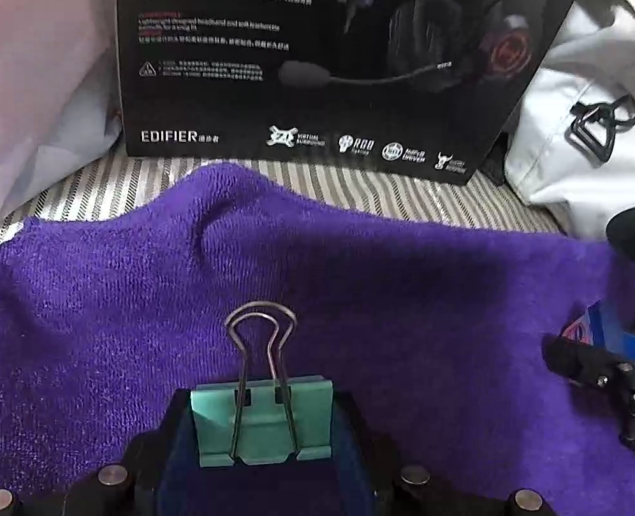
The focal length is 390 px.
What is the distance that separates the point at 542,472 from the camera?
136 mm

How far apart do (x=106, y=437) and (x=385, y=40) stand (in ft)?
0.619

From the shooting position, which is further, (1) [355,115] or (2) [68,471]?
(1) [355,115]

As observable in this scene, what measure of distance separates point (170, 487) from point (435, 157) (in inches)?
8.04

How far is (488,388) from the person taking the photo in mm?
155

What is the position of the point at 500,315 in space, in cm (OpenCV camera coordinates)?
(8.8, 2.5, 17.2)

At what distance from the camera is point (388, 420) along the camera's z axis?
0.136 metres

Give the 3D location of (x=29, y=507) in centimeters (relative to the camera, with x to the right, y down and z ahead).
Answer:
(-5.9, 5.1, 5.2)

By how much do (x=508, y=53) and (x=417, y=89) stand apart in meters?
0.054

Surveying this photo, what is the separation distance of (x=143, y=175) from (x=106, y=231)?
0.069 meters

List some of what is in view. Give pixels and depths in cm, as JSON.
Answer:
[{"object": "headset box", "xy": [332, 5], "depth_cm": 13.5}, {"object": "purple towel", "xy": [396, 266], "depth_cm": 14.5}]

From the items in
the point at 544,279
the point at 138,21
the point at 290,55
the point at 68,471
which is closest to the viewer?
the point at 68,471

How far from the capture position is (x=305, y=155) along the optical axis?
0.198m

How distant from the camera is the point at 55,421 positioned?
98 millimetres

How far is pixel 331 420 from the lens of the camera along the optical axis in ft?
0.356

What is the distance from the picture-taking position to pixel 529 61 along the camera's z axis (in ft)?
0.539

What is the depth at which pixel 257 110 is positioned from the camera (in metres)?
0.171

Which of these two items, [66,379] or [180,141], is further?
[180,141]
